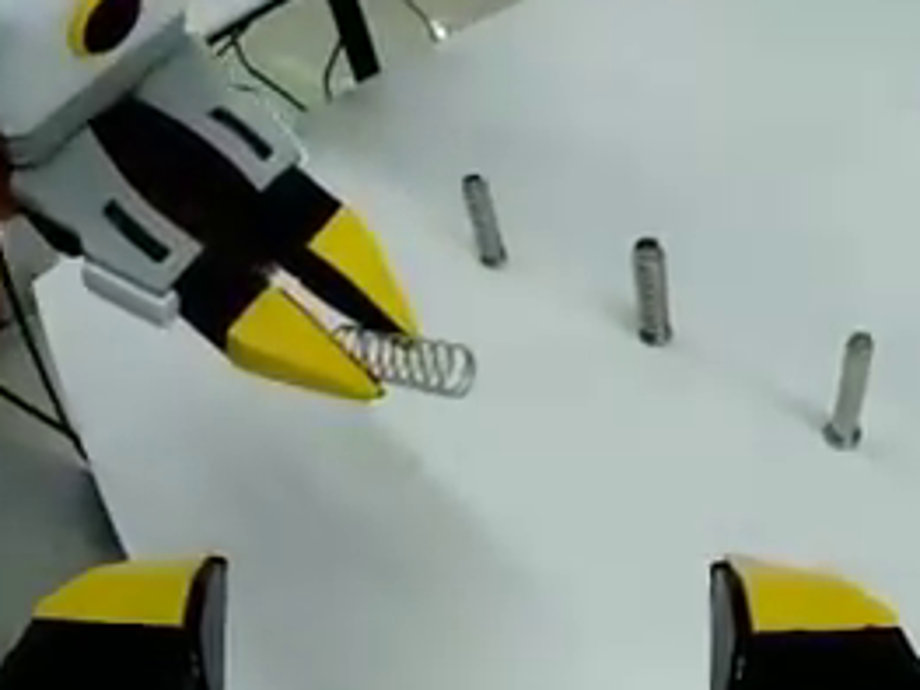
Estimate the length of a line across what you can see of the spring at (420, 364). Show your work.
Physical size ≈ 3.9 cm
Edges: (350, 352), (475, 374)
Apparent size = √((475 - 350)² + (374 - 352)²) = 127 px
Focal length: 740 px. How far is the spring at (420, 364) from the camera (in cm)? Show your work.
Depth = focal length × physical size / apparent size = 740 × 3.9 / 127 = 22.7 cm
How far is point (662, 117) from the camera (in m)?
0.53
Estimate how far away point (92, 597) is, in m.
0.08
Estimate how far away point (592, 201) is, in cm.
46.1
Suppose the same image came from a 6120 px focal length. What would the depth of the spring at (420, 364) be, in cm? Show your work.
Depth = focal length × physical size / apparent size = 6120 × 3.9 / 127 = 187.9 cm
